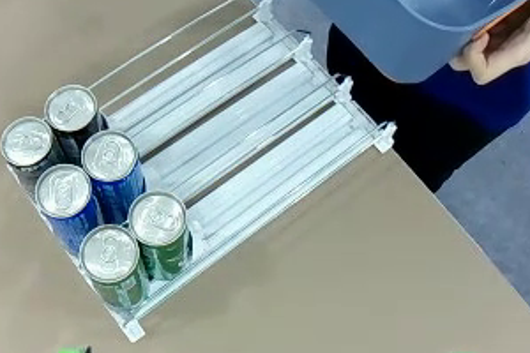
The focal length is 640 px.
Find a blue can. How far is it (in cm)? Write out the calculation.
Pixel: (66, 200)
Endpoints: (48, 221), (93, 192)
Size in the image = sqrt((93 - 48)^2 + (221 - 192)^2) = 54 px
Actual size: about 4.8 cm
Distance from the camera = focal length * actual size / size in the image = 640 * 4.8 / 54 = 56.9 cm
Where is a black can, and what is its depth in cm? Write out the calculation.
Pixel: (73, 117)
Endpoints: (55, 134), (98, 110)
Size in the image = sqrt((98 - 55)^2 + (134 - 110)^2) = 49 px
Actual size: about 4.8 cm
Distance from the camera = focal length * actual size / size in the image = 640 * 4.8 / 49 = 62.7 cm
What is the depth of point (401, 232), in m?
0.710
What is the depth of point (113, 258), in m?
0.530
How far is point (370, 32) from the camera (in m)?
0.521
